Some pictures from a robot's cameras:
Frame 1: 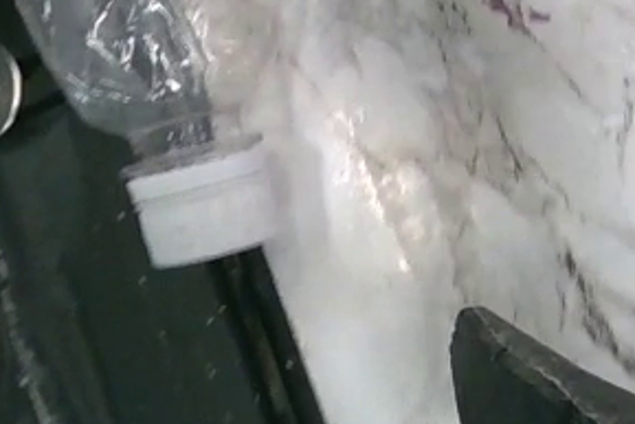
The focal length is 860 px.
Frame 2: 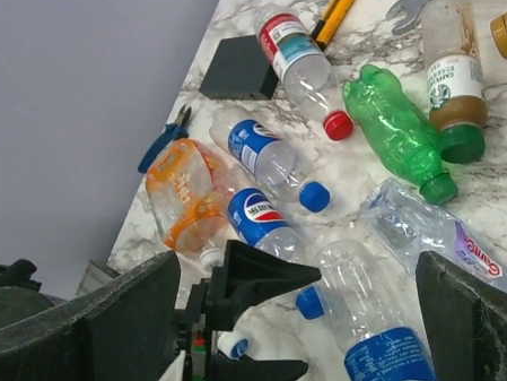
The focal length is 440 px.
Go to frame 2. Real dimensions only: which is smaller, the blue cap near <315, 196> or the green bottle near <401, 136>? The blue cap.
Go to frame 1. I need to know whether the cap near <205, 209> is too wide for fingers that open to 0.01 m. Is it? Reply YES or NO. YES.
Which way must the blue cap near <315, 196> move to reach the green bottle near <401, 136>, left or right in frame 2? Right.
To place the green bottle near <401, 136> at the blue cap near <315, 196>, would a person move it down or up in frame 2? Down.
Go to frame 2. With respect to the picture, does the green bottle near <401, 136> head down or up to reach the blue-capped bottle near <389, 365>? Down.
